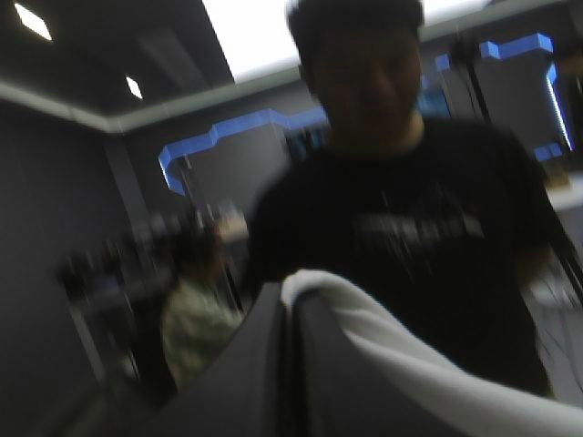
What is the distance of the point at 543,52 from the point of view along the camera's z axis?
3928 mm

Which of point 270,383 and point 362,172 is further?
point 362,172

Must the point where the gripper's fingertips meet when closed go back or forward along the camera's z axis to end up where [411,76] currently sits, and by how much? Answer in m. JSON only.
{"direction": "forward", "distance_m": 0.448}

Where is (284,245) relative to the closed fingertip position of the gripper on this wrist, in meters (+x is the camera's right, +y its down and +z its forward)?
(-0.006, 0.040, 0.526)

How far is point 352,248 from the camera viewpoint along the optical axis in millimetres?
608

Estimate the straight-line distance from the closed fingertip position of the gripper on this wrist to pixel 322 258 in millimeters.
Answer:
506

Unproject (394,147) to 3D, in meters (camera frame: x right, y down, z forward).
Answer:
(0.146, -0.067, 0.615)

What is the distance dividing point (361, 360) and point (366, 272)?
537 mm

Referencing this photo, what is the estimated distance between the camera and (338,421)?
0.200 feet

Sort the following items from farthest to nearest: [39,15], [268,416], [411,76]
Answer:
[39,15]
[411,76]
[268,416]

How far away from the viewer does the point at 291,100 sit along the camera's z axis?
4.339 metres

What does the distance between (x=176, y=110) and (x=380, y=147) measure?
165.44 inches

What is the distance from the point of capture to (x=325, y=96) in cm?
60.4

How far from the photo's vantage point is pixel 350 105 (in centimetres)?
58.8

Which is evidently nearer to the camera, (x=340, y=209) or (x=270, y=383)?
(x=270, y=383)

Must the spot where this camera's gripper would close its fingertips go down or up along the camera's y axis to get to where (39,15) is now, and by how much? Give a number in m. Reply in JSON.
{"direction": "up", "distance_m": 1.026}

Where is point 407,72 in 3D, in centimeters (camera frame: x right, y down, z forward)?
(14.9, -15.4, 56.4)

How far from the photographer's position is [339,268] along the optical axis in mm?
614

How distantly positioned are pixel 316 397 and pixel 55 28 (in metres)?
3.108

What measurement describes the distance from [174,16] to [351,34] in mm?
2583

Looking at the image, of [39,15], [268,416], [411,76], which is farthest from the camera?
[39,15]

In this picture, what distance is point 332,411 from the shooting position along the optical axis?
2.52 inches

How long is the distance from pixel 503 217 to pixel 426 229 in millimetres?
111

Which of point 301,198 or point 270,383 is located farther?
point 301,198

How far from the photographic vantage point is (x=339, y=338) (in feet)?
0.287

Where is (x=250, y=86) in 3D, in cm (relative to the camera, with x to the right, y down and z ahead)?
(-37.0, -107.9, 441.1)
